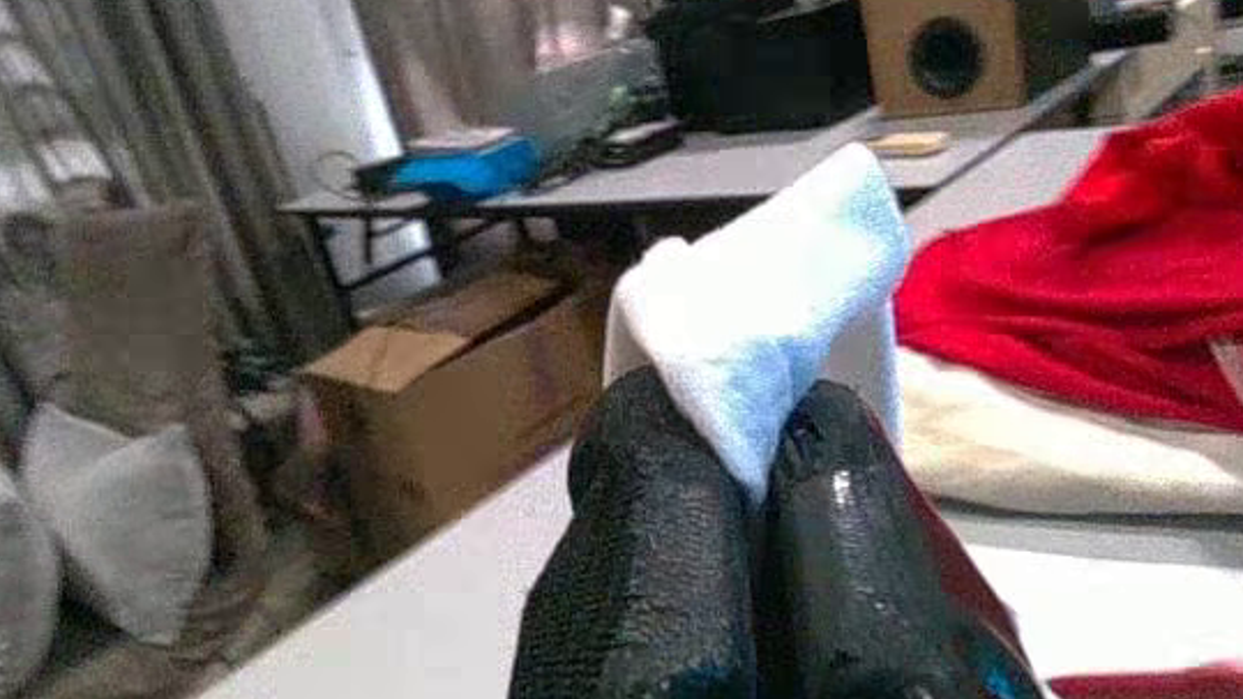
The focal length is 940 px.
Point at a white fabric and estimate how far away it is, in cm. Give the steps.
Position in the image: (125, 501)
Opposite edges: (98, 612), (128, 440)
Apparent size = √((128 - 98)² + (612 - 440)²) = 175 px
True size ≈ 18.7 cm
Distance = focal length × true size / apparent size = 940 × 18.7 / 175 = 100.4 cm
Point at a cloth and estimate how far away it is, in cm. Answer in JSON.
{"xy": [755, 310], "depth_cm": 8.1}
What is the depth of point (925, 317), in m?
0.63
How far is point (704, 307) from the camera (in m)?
0.08
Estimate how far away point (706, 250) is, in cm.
9.1
